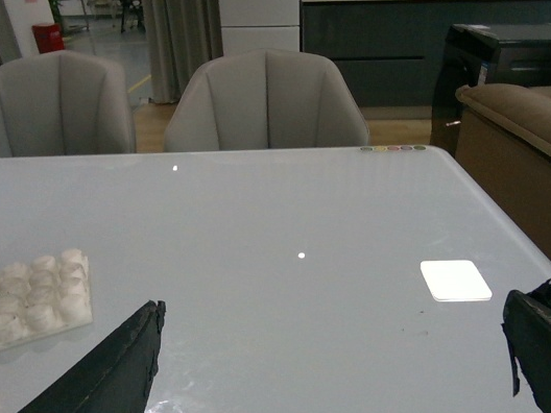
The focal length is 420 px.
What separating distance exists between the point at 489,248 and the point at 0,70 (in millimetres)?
1158

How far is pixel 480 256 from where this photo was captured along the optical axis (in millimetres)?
547

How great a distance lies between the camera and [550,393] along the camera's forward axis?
83mm

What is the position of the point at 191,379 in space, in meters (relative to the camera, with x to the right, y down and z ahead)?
(-0.079, 0.164, 0.391)

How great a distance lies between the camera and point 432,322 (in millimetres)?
445

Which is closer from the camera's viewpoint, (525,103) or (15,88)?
(15,88)

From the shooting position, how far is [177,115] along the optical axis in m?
0.96

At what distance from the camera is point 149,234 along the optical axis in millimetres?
618

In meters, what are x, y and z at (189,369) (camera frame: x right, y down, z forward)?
(-0.083, 0.158, 0.399)

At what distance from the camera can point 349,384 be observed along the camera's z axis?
0.38 meters

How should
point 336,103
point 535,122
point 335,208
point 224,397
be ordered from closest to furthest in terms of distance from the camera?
point 224,397 → point 335,208 → point 336,103 → point 535,122

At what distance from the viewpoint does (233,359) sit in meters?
0.41

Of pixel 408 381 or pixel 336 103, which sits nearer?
pixel 408 381

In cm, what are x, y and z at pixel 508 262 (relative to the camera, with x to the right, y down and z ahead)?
(30.4, 7.3, 53.4)

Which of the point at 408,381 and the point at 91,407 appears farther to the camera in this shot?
the point at 408,381

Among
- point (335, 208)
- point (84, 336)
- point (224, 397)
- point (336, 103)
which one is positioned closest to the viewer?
point (224, 397)

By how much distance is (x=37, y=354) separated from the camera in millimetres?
418

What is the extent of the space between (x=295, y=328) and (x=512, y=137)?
1164 mm

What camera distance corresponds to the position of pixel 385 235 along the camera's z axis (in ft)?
1.96

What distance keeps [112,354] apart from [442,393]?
0.37 meters

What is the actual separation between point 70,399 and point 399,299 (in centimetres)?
45.4

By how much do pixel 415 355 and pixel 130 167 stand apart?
63.9 centimetres

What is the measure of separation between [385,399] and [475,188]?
1.563 feet
